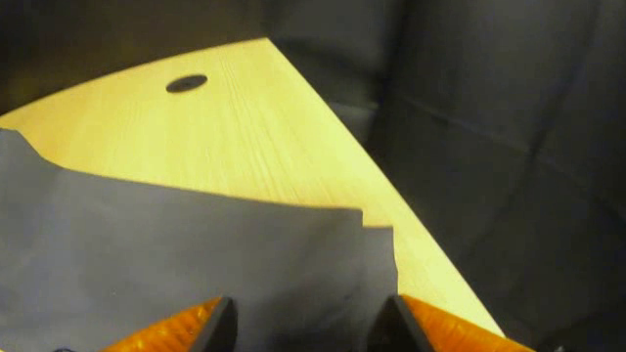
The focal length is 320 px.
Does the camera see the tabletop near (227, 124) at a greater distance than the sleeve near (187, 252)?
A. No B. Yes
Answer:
B
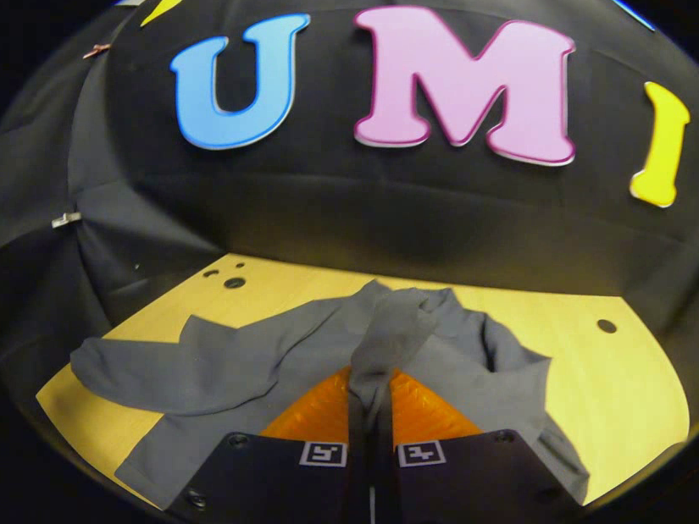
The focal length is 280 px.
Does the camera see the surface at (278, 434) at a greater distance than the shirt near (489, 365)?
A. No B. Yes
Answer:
A
